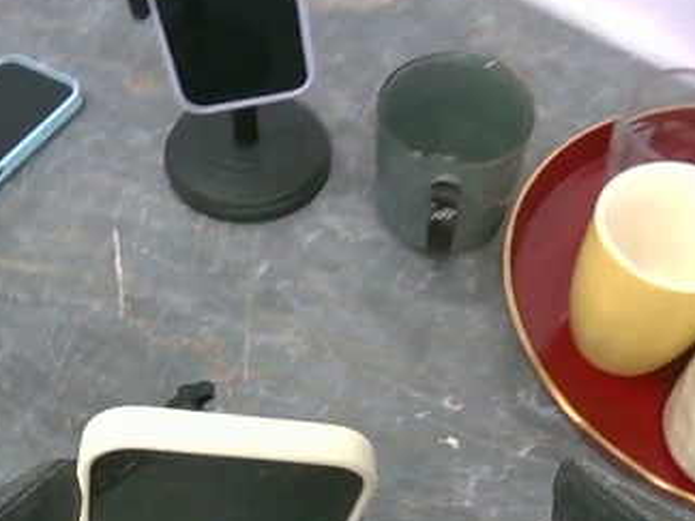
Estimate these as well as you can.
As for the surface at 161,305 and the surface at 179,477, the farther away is the surface at 161,305.
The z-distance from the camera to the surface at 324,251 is 21.1in.
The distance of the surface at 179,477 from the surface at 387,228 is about 13.9in.
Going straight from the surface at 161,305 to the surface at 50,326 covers 2.7in.
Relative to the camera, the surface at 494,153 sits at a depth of 20.2in.
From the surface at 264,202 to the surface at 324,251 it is 2.0in.
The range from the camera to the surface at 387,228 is 21.3in.
